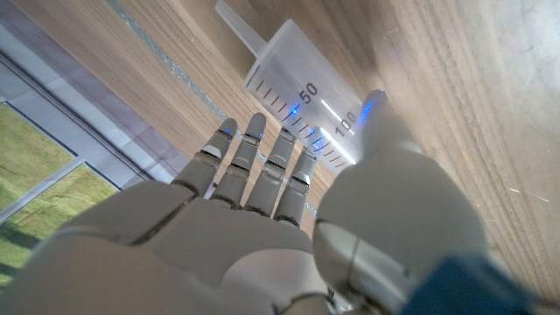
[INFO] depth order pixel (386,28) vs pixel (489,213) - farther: pixel (489,213)
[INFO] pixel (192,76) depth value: 9.5 in
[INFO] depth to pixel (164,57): 9.6 in
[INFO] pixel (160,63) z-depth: 10.0 in
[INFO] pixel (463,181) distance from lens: 6.6 in
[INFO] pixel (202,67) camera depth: 8.7 in
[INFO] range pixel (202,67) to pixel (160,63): 3.1 in
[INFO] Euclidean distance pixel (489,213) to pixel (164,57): 14.9 in
